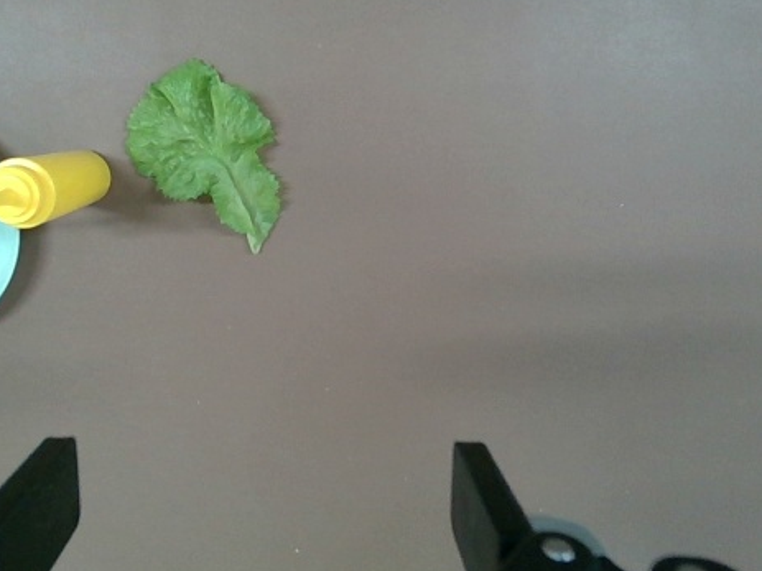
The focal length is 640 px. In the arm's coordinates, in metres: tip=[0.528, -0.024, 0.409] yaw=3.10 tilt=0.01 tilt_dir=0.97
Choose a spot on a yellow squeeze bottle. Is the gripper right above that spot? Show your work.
Yellow squeeze bottle: at (55, 188)
Spot straight below the gripper: (300, 234)
Offset right in the picture ≈ -0.163 m
Offset up in the picture ≈ 0.052 m
Picture right, in the arm's axes = (cos(yaw), sin(yaw)) = (cos(3.10), sin(3.10)) = (-0.999, 0.042)
Picture up, in the arm's axes = (-sin(yaw), cos(yaw)) = (-0.042, -0.999)
Move = offset right × picture right + offset up × picture up = -0.163 × (-0.999, 0.042) + 0.052 × (-0.042, -0.999) = (0.161, -0.059) m
Goal = tip + move = (0.528, -0.024) + (0.161, -0.059) = (0.689, -0.083) m
Distance to move = √(0.161² + (-0.059)²) = 0.171 m
Lined up (within 0.02 m)? 0.171 ≥ 0.02, so no
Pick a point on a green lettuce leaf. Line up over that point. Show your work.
Green lettuce leaf: at (208, 148)
Spot straight below the gripper: (300, 234)
Offset right in the picture ≈ -0.077 m
Offset up in the picture ≈ 0.077 m
Picture right, in the arm's axes = (cos(yaw), sin(yaw)) = (cos(3.10), sin(3.10)) = (-0.999, 0.042)
Picture up, in the arm's axes = (-sin(yaw), cos(yaw)) = (-0.042, -0.999)
Move = offset right × picture right + offset up × picture up = -0.077 × (-0.999, 0.042) + 0.077 × (-0.042, -0.999) = (0.074, -0.080) m
Goal = tip + move = (0.528, -0.024) + (0.074, -0.080) = (0.602, -0.104) m
Distance to move = √(0.074² + (-0.080)²) = 0.109 m
Already lined up (within 0.02 m)? 0.109 ≥ 0.02, so no
